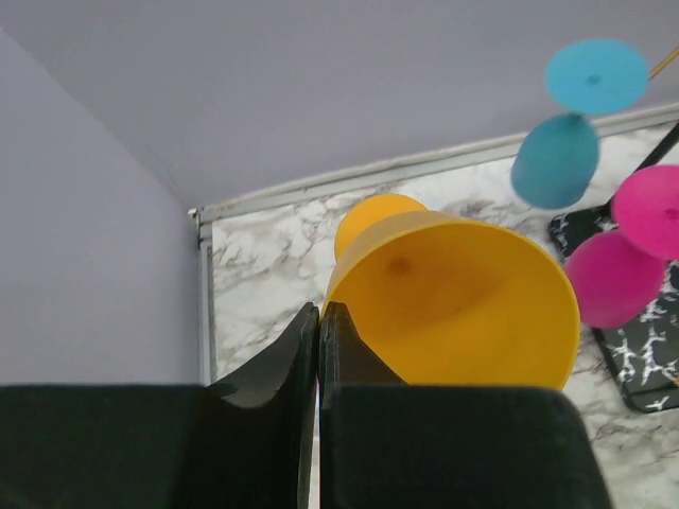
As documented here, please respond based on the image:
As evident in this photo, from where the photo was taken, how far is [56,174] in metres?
0.418

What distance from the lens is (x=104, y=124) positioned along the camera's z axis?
516 millimetres

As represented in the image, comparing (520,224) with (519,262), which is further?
(520,224)

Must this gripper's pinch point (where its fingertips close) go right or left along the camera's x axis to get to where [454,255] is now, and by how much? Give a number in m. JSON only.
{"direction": "right", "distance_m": 0.056}

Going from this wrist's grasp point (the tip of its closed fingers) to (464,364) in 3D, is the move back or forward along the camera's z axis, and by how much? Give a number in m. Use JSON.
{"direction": "forward", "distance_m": 0.028}

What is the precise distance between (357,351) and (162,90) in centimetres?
50.1

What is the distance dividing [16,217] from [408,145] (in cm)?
50.8

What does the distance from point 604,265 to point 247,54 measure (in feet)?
1.387

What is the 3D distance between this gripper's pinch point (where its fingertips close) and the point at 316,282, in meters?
0.459

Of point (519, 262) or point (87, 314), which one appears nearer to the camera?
point (519, 262)

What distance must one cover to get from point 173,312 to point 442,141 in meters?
0.481

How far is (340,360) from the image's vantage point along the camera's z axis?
9.1 cm

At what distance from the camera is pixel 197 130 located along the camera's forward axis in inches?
21.99

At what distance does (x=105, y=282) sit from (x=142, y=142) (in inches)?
8.27

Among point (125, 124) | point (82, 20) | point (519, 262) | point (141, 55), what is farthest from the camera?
point (125, 124)

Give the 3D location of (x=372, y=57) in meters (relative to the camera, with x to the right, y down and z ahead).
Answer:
(0.035, -0.243, 0.496)

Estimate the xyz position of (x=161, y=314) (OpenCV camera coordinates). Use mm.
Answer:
(-243, 73, 555)

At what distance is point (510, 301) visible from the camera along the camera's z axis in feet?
0.553

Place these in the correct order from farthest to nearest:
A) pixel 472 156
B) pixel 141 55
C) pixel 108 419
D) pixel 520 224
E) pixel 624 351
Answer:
pixel 472 156 → pixel 520 224 → pixel 624 351 → pixel 141 55 → pixel 108 419

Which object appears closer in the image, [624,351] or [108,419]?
[108,419]

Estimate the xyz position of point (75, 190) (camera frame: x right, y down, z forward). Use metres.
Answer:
(-0.287, -0.075, 0.442)

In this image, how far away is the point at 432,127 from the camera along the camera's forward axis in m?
0.623

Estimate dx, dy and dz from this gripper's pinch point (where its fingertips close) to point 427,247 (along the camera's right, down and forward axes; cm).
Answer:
(4.5, -2.4, 3.9)

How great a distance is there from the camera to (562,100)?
330 millimetres

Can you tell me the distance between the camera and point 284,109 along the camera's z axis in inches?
21.66

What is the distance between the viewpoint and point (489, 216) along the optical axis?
608 mm

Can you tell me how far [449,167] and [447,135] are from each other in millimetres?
49
